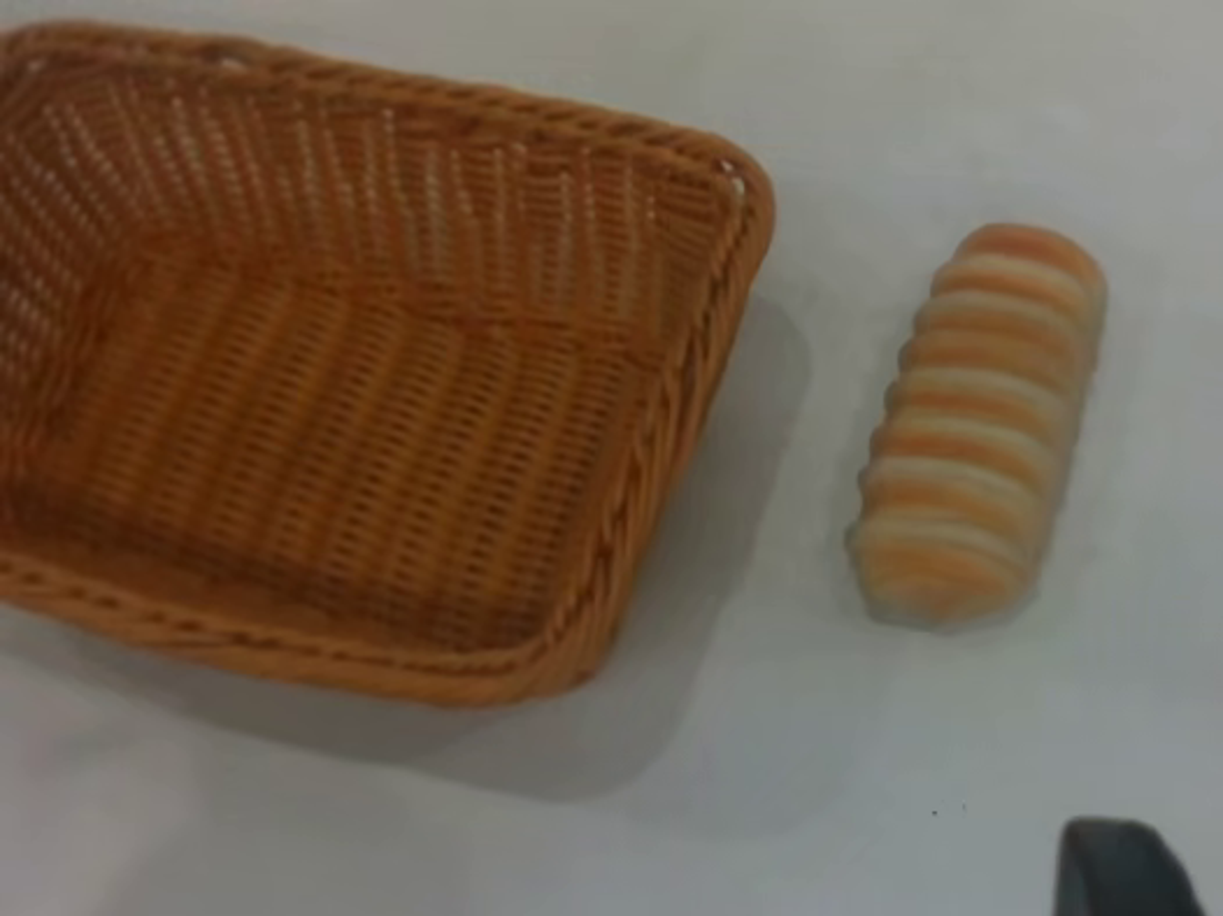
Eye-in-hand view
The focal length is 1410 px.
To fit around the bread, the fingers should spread 6 cm.
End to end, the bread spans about 14 cm.
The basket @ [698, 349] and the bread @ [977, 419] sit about 9 cm from each other.
